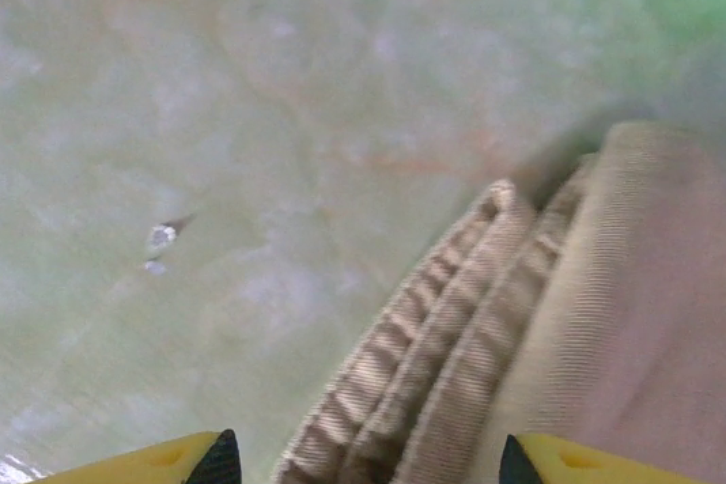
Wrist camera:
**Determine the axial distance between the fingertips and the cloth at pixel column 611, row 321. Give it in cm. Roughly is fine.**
9

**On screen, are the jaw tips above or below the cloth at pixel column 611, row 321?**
below

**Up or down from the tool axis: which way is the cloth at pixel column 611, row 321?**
down

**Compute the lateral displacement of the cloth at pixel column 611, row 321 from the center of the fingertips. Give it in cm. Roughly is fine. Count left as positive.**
-9

